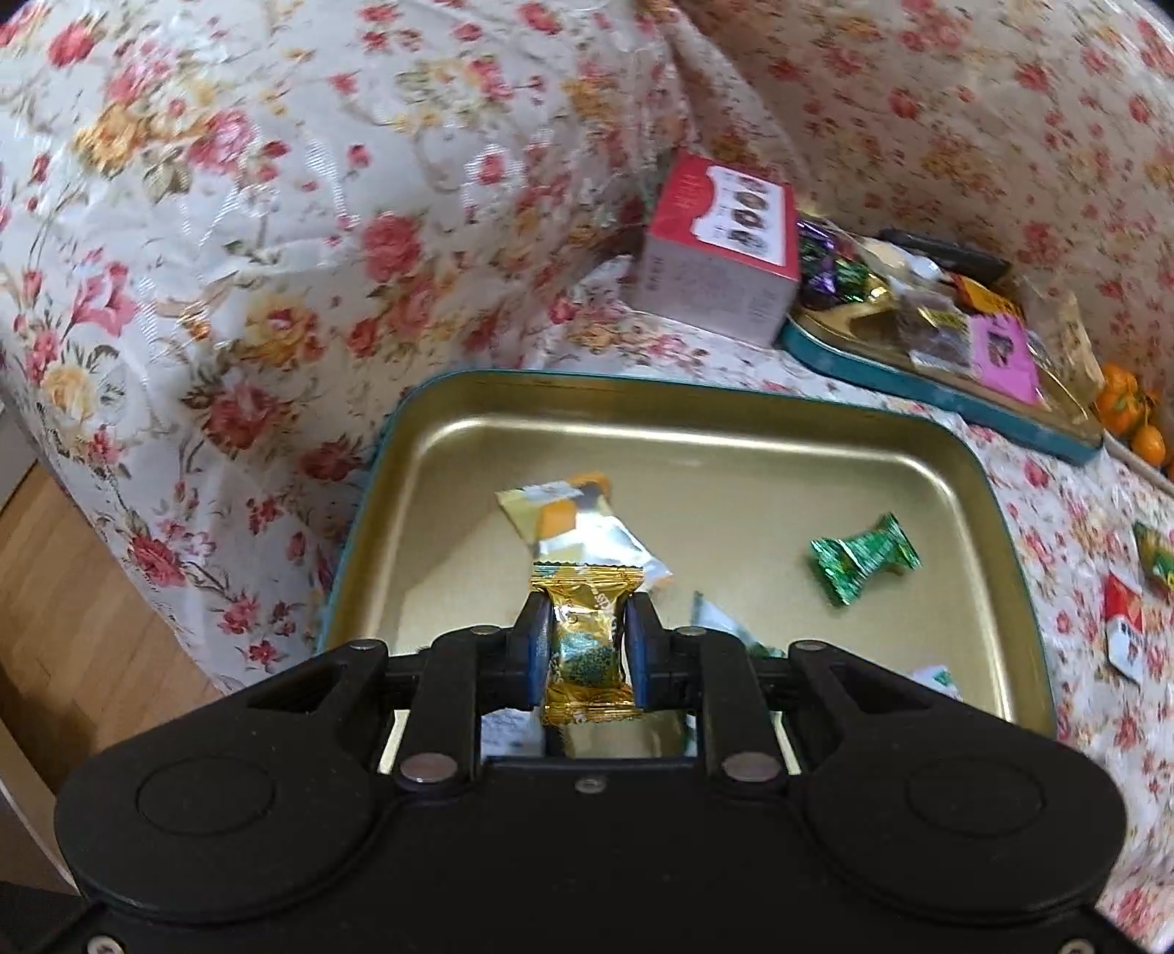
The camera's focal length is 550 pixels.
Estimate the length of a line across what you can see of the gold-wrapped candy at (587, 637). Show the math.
Physical size: about 4.4 cm
Edge pixels: (587, 565), (587, 721)
Size in pixels = 721 - 565 = 156 px
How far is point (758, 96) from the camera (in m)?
0.36
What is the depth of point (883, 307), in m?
0.33
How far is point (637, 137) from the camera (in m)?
0.33
